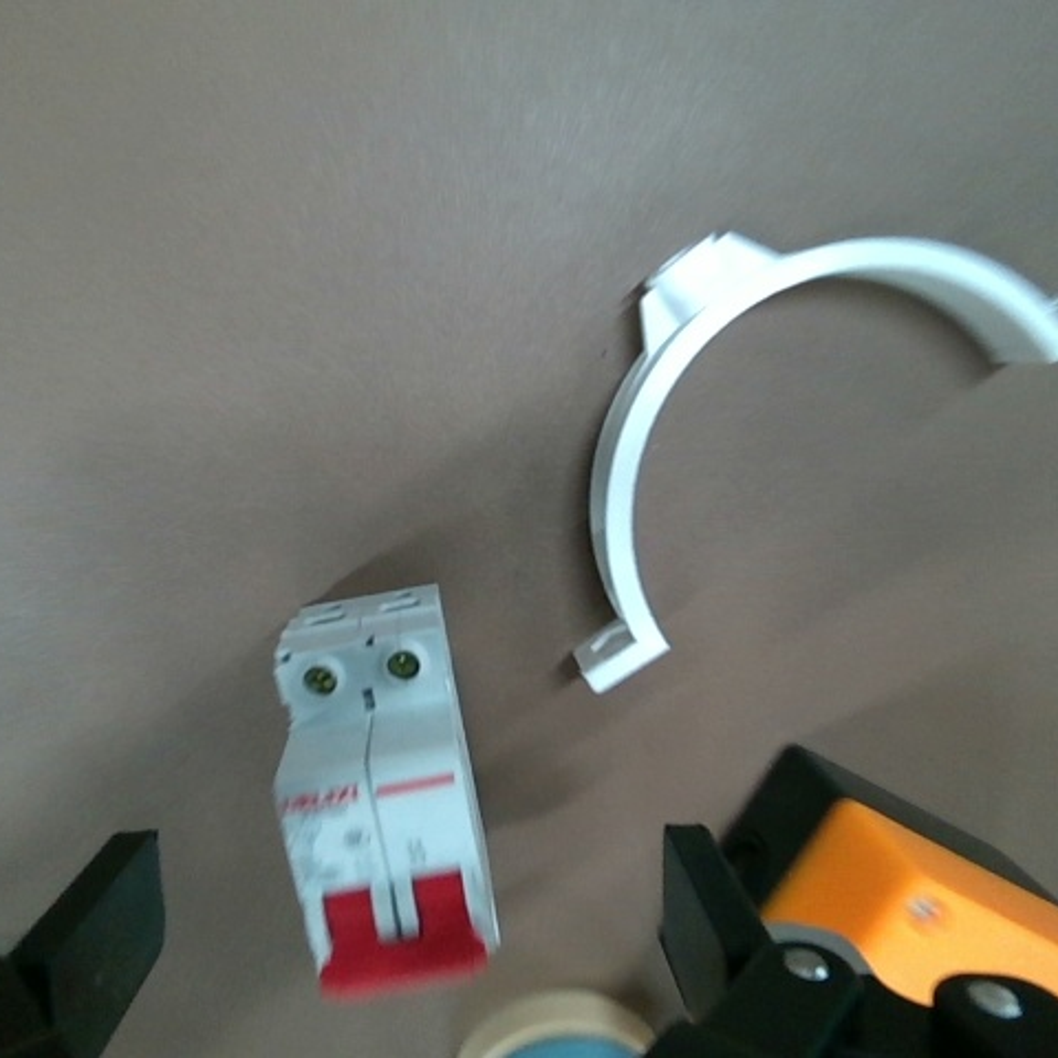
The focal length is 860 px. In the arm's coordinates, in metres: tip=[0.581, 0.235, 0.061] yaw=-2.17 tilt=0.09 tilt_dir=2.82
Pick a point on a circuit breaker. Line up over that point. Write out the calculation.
Circuit breaker: pixel (380, 785)
Spot straight below the gripper: (411, 843)
Error right in the picture ≈ -0.005 m
Error up in the picture ≈ 0.013 m
Picture right, in the arm's axes = (cos(yaw), sin(yaw)) = (cos(-2.17), sin(-2.17)) = (-0.564, -0.826)
Picture up, in the arm's axes = (-sin(yaw), cos(yaw)) = (0.826, -0.564)
Move = error right × picture right + error up × picture up = -0.005 × (-0.564, -0.826) + 0.013 × (0.826, -0.564) = (0.014, -0.003) m
New position = tip + move = (0.581, 0.235) + (0.014, -0.003) = (0.595, 0.232) m
Length of the move = √(0.014² + (-0.003)²) = 0.014 m
Lined up to begin with (within 0.02 m)? 0.014 < 0.02, so yes
